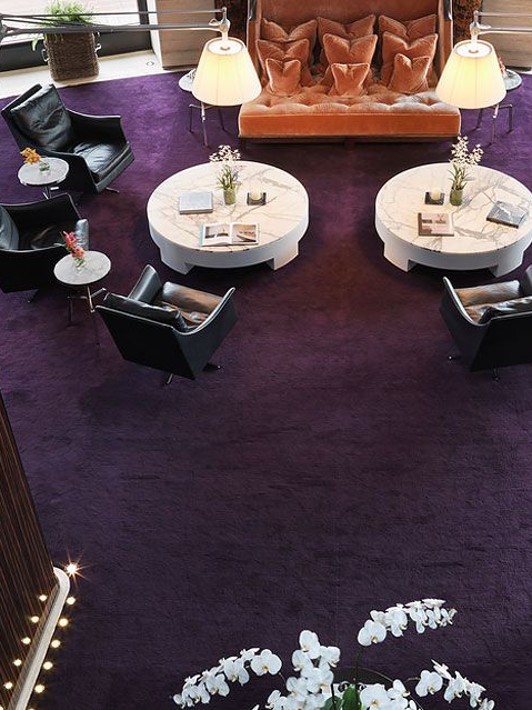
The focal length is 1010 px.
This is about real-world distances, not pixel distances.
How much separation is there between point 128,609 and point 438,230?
13.1ft

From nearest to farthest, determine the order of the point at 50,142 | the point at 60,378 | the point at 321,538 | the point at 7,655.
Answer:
the point at 7,655 → the point at 321,538 → the point at 60,378 → the point at 50,142

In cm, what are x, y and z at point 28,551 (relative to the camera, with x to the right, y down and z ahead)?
(-129, 107, 553)

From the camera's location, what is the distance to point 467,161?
8.60 meters

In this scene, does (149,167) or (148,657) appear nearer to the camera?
(148,657)

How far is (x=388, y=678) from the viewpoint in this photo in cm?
553

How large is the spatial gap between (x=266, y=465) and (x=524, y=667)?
215cm

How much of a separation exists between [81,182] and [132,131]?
4.75ft

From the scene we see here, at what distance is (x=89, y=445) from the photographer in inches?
275

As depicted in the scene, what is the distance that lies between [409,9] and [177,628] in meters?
7.30

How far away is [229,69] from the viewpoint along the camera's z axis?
8.30 meters

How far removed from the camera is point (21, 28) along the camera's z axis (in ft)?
25.5

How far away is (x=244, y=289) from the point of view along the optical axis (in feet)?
27.3

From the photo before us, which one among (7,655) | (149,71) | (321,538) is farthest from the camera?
(149,71)

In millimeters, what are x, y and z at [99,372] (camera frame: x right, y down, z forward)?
(-1233, 137, 7577)

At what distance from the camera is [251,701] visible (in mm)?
5456

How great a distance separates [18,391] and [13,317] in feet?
3.05

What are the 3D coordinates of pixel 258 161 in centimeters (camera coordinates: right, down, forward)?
(-7, -185, 987)

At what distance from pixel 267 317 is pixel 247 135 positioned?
263cm

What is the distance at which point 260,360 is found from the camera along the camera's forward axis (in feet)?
25.0

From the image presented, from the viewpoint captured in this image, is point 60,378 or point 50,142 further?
point 50,142

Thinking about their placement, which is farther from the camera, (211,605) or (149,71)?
(149,71)

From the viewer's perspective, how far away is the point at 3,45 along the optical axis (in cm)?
1128
